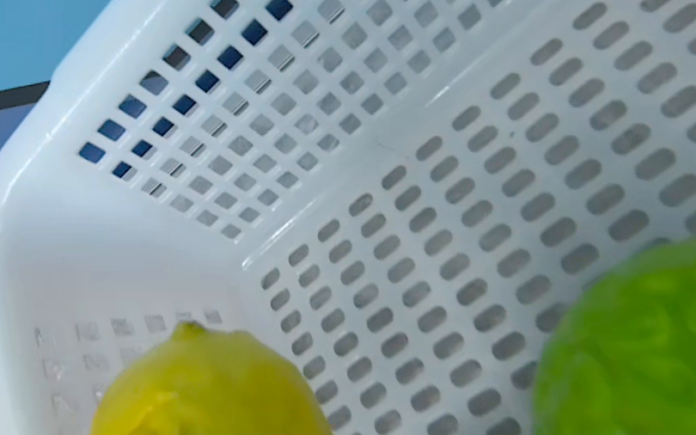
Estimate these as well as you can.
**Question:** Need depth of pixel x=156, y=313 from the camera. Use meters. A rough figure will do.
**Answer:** 0.20 meters

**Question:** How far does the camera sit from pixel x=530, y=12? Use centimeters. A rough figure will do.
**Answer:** 21 centimeters

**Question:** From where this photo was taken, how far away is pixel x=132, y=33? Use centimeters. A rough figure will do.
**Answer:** 16 centimeters

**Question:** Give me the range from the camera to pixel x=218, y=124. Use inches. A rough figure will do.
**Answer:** 8 inches

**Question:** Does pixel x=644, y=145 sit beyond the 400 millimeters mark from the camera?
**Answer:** nope

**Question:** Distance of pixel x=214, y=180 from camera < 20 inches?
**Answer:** yep

